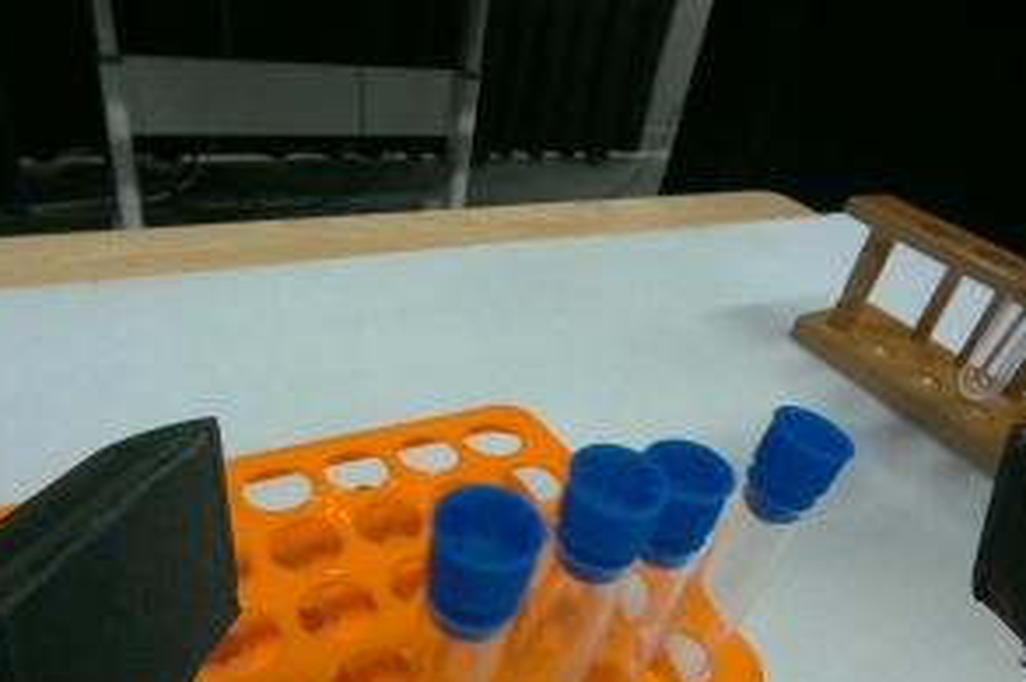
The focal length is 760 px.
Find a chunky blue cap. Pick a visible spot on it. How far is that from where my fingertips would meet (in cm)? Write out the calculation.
Where the fingertips would meet: pixel (597, 471), depth ≈ 11.4 cm
Chunky blue cap: pixel (488, 533), depth ≈ 10.7 cm
Forward = object depth − fingertip depth = 10.7 − 11.4 = -0.7 cm
Right of the fingertips ≈ -1.6 cm
Down from the fingertips ≈ 0.8 cm
Total distance = √(forward² + right² + down²) = √((-0.7)² + (-1.6)² + 0.8²) = 1.9 cm
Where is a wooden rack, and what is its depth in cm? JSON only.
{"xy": [884, 351], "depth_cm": 41.9}
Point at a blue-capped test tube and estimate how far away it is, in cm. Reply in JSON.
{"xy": [611, 501], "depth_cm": 12.2}
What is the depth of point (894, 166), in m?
1.164
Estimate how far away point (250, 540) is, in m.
0.188
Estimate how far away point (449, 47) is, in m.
2.116
